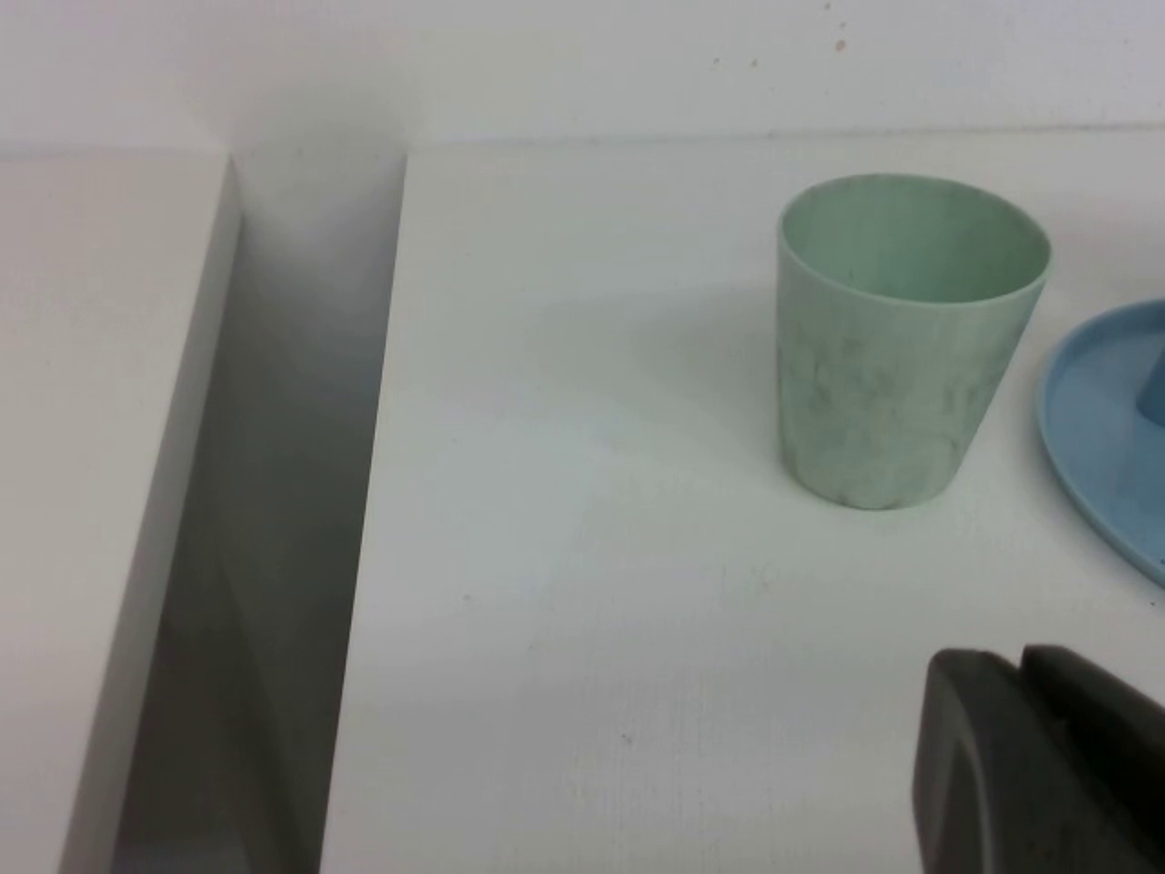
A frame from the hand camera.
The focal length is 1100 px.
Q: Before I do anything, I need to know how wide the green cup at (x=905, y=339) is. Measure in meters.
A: roughly 0.071 m
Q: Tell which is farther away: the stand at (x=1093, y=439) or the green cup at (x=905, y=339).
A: the stand
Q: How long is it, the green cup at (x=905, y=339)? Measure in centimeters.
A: roughly 11.0 cm
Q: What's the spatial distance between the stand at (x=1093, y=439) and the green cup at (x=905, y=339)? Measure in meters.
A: roughly 0.131 m
